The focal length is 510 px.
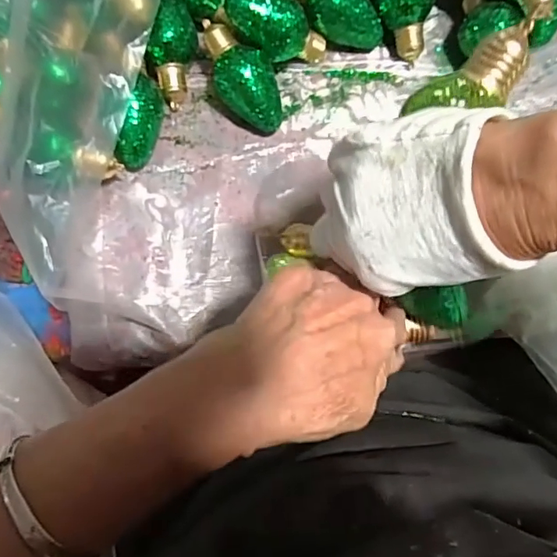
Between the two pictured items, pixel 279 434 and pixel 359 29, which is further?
pixel 359 29

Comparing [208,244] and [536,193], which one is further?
[208,244]

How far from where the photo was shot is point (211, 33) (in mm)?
430

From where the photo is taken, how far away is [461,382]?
1.332ft

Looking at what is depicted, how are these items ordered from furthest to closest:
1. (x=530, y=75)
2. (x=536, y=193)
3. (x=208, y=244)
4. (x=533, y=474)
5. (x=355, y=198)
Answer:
(x=530, y=75)
(x=208, y=244)
(x=533, y=474)
(x=355, y=198)
(x=536, y=193)

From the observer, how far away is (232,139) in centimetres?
45.1

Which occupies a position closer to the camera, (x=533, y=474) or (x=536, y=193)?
(x=536, y=193)

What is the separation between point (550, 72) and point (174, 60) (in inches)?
13.63

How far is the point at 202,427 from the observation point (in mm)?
201

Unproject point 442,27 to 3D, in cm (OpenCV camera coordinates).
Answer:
(15.9, -24.3, 49.0)

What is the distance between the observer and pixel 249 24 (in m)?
0.42

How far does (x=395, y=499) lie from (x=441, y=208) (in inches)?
4.89

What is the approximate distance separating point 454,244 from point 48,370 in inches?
11.64

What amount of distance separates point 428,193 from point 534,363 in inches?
10.93

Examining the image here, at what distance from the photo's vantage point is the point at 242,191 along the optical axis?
0.44m

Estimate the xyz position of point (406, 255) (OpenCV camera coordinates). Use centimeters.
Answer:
(5.6, -1.0, 22.0)

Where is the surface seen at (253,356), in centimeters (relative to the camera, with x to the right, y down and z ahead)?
(-1.0, 3.2, 20.9)

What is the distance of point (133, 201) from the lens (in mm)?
426

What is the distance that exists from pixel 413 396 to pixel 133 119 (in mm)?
307

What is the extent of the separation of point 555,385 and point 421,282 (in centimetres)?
25.7

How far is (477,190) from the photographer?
19.6 cm

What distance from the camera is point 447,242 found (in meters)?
0.21

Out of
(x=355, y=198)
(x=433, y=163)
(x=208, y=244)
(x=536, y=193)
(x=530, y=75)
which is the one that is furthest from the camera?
(x=530, y=75)
